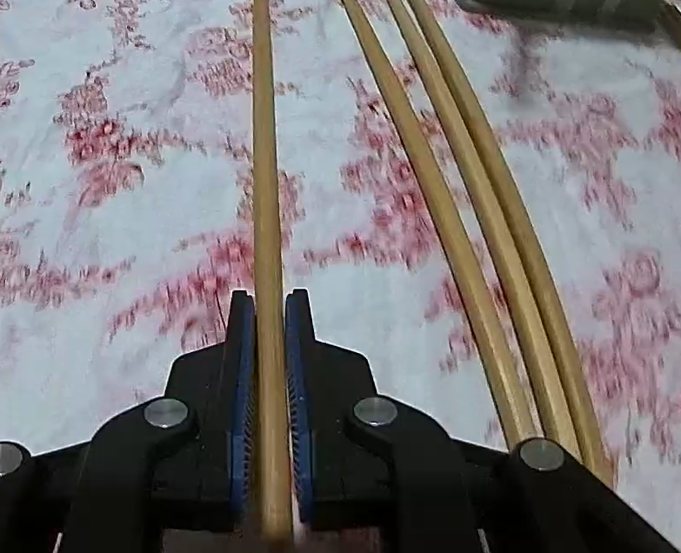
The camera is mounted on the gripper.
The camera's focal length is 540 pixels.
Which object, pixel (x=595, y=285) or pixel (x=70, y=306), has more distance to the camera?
pixel (x=595, y=285)
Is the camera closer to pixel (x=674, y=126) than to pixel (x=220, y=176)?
no
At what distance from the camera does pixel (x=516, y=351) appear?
roughly 6 inches
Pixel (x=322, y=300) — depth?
roughly 6 inches
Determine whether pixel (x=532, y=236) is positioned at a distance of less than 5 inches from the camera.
no
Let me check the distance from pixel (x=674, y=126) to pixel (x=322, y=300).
roughly 7 inches
